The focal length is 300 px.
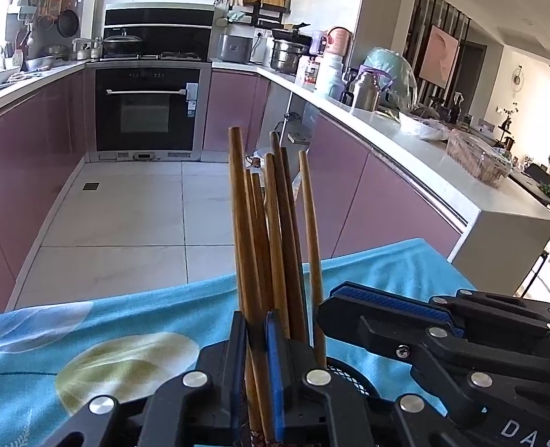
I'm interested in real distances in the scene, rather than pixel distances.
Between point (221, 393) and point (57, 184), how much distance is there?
186.5 cm

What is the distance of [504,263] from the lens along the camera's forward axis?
2.144 ft

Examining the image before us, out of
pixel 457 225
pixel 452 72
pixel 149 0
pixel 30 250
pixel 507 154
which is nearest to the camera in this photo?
pixel 457 225

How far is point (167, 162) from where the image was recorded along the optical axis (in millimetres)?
2187

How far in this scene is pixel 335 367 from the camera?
166 mm

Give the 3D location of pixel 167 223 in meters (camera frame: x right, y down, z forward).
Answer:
(-0.584, -0.007, 1.590)

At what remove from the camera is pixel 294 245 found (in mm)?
156

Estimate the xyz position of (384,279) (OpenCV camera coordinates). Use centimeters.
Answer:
(15.0, 7.4, 39.3)

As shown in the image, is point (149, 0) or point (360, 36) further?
point (149, 0)

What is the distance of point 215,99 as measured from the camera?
2.028 m

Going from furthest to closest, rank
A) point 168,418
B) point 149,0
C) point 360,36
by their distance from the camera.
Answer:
1. point 149,0
2. point 360,36
3. point 168,418

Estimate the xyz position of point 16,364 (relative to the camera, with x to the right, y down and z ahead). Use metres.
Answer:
(-0.228, 0.122, 0.174)

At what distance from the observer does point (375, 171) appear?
84.2 cm

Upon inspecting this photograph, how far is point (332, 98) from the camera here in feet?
3.936

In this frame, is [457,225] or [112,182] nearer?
[457,225]

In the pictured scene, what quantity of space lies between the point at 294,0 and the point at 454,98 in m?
1.591

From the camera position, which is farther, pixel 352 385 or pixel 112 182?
pixel 112 182

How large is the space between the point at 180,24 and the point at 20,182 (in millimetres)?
1766

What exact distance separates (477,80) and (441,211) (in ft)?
13.959

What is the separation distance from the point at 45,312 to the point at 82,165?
2.141 m

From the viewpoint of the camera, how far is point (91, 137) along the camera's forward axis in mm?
1883

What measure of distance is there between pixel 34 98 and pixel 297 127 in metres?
1.332

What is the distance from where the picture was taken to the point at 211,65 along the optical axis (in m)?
1.870
